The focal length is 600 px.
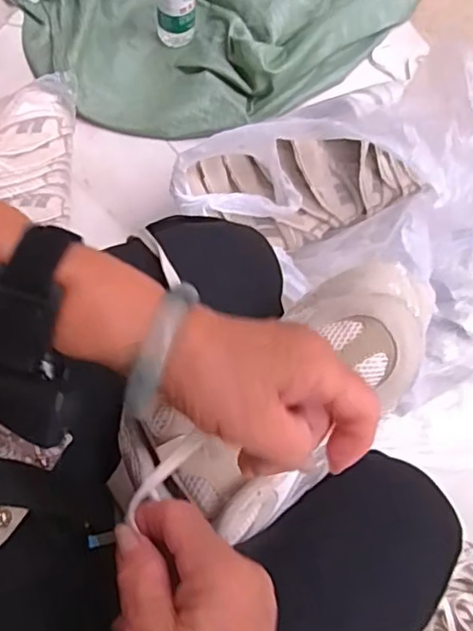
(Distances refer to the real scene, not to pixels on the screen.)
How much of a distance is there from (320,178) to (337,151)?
49mm

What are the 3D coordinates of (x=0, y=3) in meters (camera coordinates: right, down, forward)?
(-0.421, -0.550, 0.996)

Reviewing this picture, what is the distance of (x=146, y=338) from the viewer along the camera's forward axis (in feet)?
0.824

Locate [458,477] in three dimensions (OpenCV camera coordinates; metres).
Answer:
(0.282, 0.210, 0.835)

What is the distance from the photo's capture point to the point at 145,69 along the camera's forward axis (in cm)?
98.4

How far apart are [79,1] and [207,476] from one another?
89.2 centimetres

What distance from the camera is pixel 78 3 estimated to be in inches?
37.94

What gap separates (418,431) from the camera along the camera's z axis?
0.838m

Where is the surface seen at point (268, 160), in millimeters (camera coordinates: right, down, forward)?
(33, -190, 736)

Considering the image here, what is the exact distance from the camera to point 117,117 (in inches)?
37.13

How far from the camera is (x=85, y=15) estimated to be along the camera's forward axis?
0.937m

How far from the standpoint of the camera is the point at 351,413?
288 millimetres

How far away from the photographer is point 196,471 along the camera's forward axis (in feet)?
1.212

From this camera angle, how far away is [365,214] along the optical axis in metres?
0.891

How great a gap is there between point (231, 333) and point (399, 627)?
0.893 feet

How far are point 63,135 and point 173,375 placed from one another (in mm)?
653
